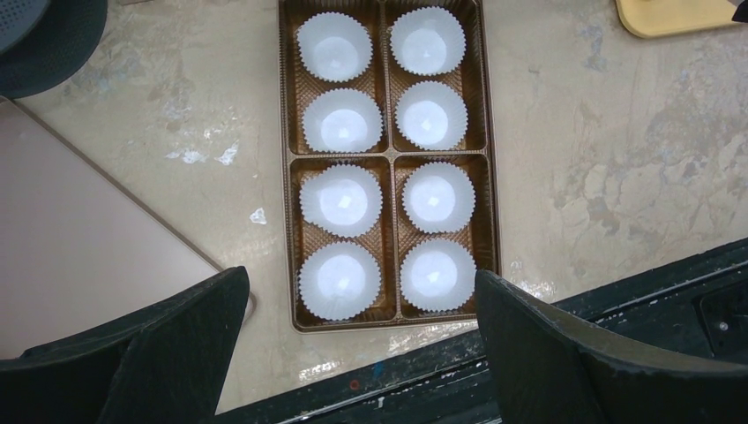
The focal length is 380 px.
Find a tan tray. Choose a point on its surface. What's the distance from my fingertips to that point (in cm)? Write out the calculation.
Where the fingertips would meet: pixel (359, 276), depth ≈ 14.8 cm
Tan tray: pixel (393, 158), depth ≈ 35.7 cm
Ahead = object depth - fingertip depth = 35.7 - 14.8 = 20.9 cm
Right of the fingertips ≈ 2.1 cm
Down from the fingertips ≈ -7.6 cm
Distance = √(ahead² + right² + down²) = √(20.9² + 2.1² + (-7.6)²) = 22.3 cm
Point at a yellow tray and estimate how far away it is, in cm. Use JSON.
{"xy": [655, 18], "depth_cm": 44.6}
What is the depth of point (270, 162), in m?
0.395
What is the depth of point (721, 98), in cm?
45.3
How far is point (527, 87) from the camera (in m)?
0.428
